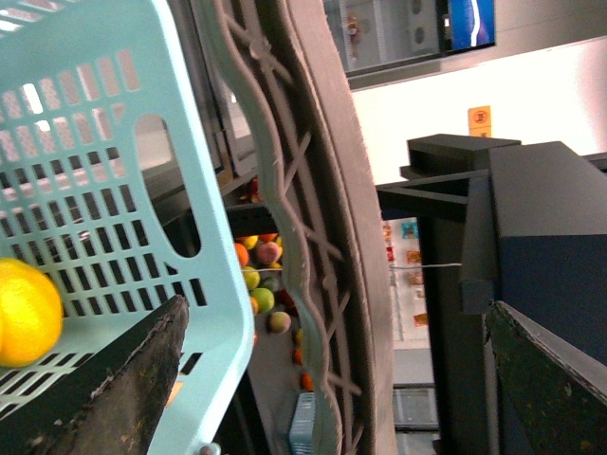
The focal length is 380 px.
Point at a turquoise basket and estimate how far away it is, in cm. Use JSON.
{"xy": [115, 189], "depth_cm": 28.3}
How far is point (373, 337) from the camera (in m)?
0.084
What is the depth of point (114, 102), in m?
0.264
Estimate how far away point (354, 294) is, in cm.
8.2
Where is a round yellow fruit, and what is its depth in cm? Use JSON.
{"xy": [27, 313], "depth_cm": 26.5}
